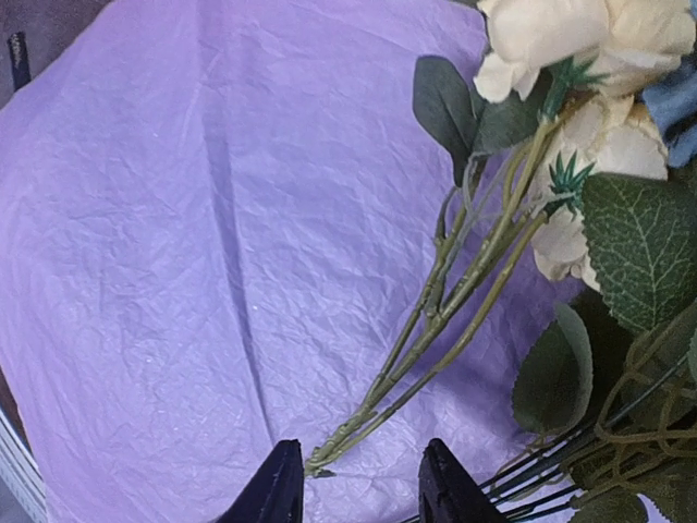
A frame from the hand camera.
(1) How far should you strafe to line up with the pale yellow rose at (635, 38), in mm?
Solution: Right 60 mm
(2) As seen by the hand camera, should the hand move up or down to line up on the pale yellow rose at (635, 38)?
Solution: Up
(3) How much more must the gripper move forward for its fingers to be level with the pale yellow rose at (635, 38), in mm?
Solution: 7 mm
